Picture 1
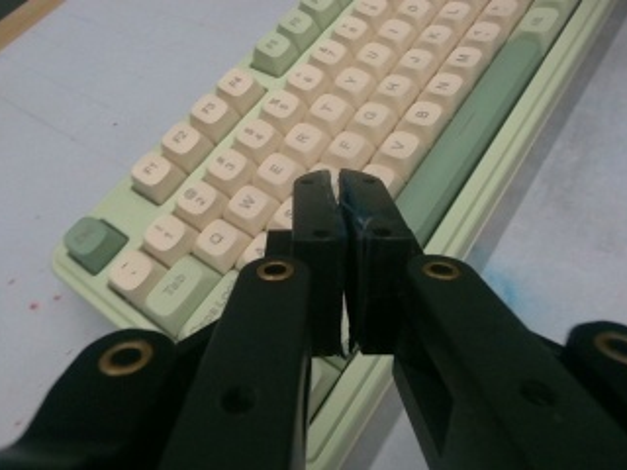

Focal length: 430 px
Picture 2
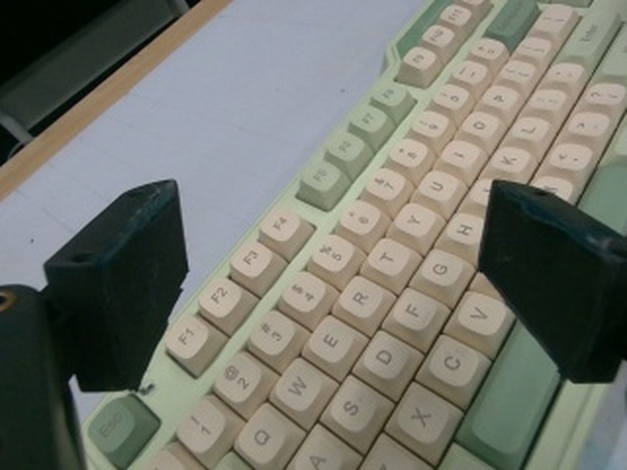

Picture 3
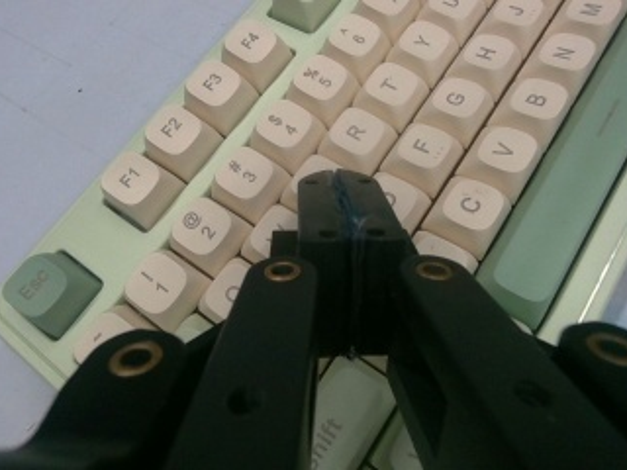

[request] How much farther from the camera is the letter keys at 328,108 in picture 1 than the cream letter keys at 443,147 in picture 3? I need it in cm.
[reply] 7.1
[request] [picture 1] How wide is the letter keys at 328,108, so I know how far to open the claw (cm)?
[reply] 1.6
